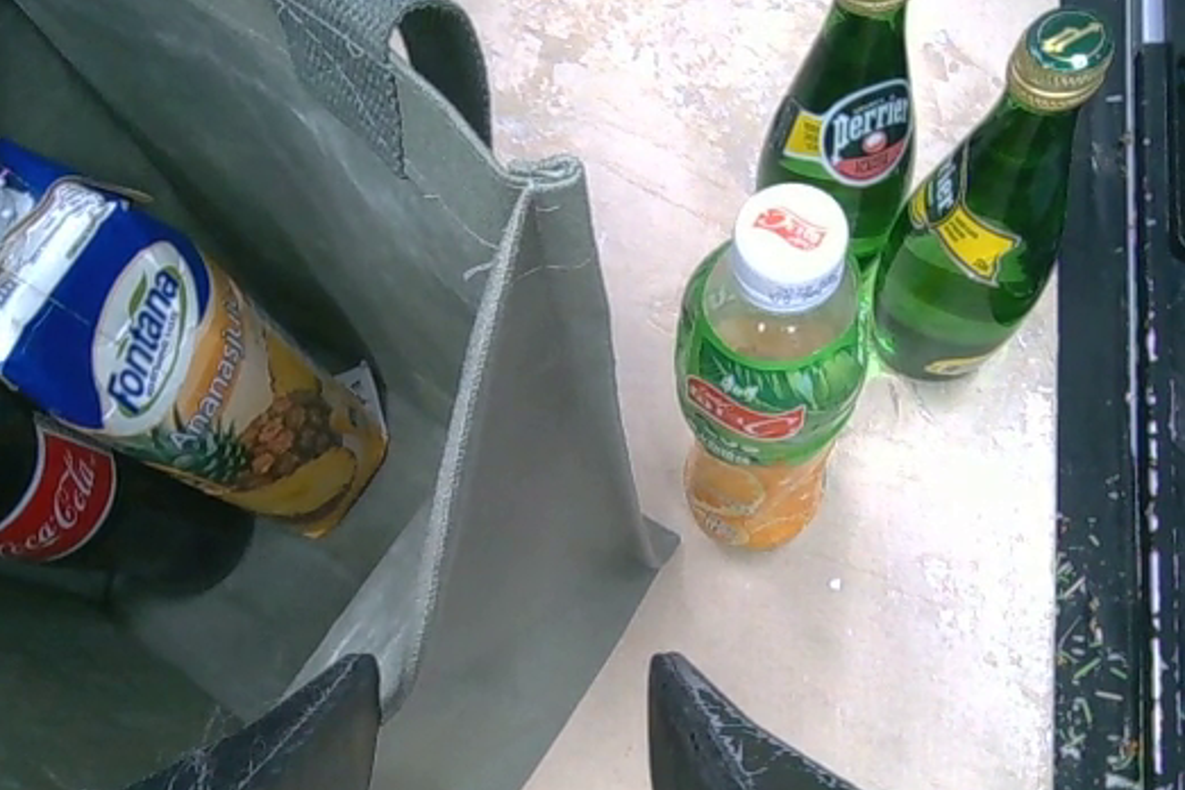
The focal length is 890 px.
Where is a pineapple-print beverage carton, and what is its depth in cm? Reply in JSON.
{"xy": [82, 298], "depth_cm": 26.0}
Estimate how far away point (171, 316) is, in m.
0.290
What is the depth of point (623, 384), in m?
0.466
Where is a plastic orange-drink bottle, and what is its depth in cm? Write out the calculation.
Location: (768, 339)
Opposite edges: (677, 366), (866, 366)
Size in the image = 866 − 677 = 189 px
Real size ≈ 5.7 cm
Depth = focal length × real size / size in the image = 890 × 5.7 / 189 = 26.8 cm
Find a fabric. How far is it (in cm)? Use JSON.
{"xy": [491, 566], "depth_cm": 25.4}
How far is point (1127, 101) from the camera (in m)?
0.466
